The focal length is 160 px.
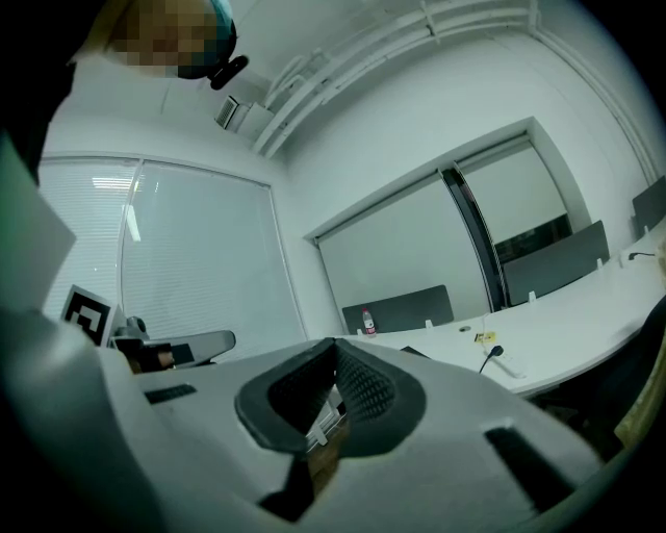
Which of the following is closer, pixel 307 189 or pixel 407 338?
pixel 407 338

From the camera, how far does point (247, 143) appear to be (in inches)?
54.53

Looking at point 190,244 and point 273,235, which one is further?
point 273,235

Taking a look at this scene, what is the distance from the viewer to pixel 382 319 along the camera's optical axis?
106.2 cm

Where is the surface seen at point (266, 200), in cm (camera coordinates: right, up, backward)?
(-67.6, 61.1, -141.5)

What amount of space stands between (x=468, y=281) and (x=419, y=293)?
0.367 m

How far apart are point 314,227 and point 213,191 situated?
94.0 cm

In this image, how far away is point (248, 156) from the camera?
4.443 feet

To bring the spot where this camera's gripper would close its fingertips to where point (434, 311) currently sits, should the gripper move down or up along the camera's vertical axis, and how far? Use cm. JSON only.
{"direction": "down", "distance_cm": 25.0}

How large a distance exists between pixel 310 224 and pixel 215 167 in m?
1.041

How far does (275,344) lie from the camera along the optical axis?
1.035m

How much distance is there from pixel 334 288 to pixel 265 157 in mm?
1693

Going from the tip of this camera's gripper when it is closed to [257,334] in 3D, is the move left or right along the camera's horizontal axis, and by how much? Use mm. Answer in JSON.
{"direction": "left", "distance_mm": 536}

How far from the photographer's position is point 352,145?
117.9 cm

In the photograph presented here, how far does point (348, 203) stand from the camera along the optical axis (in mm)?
1231

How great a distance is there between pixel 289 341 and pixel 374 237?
42.58 inches

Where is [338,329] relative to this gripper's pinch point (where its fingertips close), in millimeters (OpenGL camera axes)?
(41, -622, -1383)

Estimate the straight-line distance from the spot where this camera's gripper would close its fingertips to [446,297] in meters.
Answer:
0.960

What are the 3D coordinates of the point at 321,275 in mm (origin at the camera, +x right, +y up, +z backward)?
(-146, -135, -1579)

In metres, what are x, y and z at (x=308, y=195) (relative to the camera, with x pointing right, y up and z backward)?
(-0.274, 0.685, -1.513)

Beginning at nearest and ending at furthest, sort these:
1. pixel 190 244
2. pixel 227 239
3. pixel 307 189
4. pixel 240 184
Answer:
1. pixel 190 244
2. pixel 227 239
3. pixel 240 184
4. pixel 307 189

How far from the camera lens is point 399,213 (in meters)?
1.127

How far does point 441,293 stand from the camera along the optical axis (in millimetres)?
807

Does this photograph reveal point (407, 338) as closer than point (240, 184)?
Yes

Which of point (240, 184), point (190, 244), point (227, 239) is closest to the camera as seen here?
point (190, 244)

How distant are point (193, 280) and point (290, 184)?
1.433 metres

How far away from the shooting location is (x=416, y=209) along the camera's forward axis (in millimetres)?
1045
